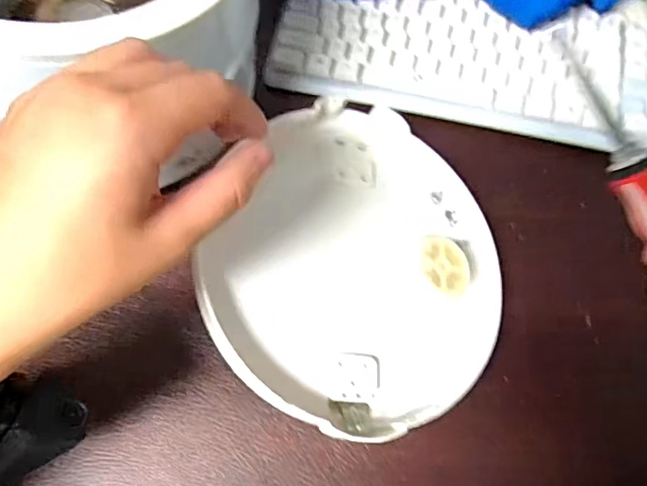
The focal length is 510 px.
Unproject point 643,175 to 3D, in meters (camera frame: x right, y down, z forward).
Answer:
(0.149, -0.031, 0.239)

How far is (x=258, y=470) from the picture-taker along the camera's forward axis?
32.9 cm

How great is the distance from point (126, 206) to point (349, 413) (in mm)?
196

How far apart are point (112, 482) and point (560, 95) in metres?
0.43

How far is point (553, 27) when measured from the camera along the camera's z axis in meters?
0.44

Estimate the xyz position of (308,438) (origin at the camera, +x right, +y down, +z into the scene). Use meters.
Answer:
(-0.009, 0.127, 0.336)

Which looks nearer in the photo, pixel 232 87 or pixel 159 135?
pixel 159 135

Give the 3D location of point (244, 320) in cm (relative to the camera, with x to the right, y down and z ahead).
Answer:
(-4.6, 4.6, 30.4)

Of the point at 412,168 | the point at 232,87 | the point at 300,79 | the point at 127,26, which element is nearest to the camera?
the point at 232,87

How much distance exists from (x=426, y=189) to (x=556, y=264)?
114 mm

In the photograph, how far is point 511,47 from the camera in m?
0.43

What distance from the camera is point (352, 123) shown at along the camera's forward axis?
376mm

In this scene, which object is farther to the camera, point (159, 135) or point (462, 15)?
point (462, 15)

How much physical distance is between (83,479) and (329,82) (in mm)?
336

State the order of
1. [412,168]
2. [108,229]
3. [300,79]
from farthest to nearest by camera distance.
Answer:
[300,79] > [412,168] > [108,229]

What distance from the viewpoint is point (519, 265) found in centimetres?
41.0

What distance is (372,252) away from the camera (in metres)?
0.36

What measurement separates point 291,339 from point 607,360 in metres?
0.22

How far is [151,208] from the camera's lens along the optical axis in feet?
0.60

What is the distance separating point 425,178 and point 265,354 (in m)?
0.18

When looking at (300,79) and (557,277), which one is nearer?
(557,277)

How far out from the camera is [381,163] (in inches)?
14.86

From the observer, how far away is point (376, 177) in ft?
1.23
